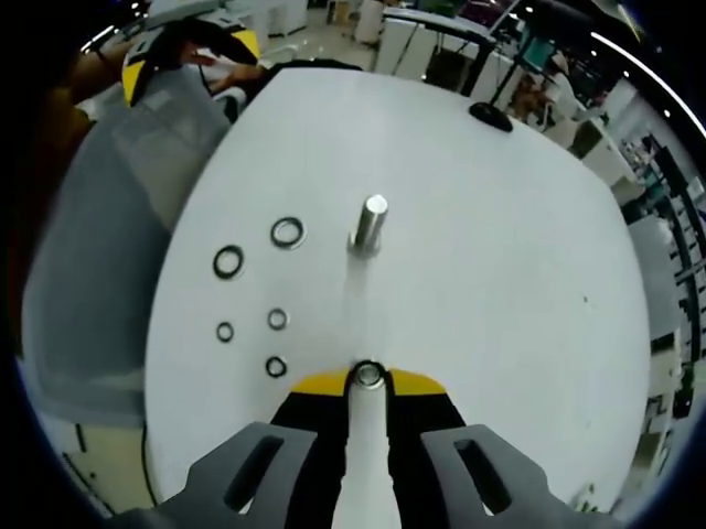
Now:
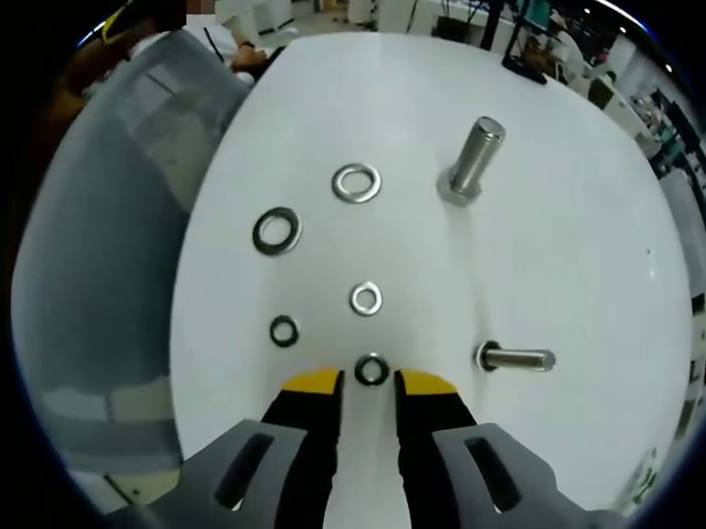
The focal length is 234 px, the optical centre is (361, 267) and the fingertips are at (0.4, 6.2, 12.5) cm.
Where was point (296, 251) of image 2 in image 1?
[241, 278]
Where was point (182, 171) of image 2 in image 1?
[167, 196]
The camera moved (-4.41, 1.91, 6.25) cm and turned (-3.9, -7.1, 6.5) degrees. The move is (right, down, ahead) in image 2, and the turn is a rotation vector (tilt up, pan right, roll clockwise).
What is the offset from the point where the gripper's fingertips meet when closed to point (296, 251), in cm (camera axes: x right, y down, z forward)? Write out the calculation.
Match in image 1: (241, 278)
Lens distortion: too large to triangulate
Depth by eye: about 14.6 cm
Right of the camera = (x - centre x) * depth / focal length = (296 - 361) * 14.6 / 234 = -4.1 cm
Down from the camera = (y - centre y) * depth / focal length = (251 - 267) * 14.6 / 234 = -1.0 cm
From the fingertips = (right, down, depth) - fingertips = (-4.1, -1.0, 14.6) - (0.4, 6.2, 12.5) = (-4.5, -7.2, 2.1) cm
Between the fingers? no
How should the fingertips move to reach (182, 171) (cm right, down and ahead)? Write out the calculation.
Match in image 1: (167, 196)
Lens distortion: too large to triangulate
Depth by eye: about 17.0 cm
Right of the camera: about -18.1 cm
Down from the camera: about -9.8 cm
From the fingertips = (right, down, depth) - fingertips = (-18.1, -9.8, 17.0) - (0.4, 6.2, 12.5) = (-18.5, -16.0, 4.5) cm
Between the fingers? no
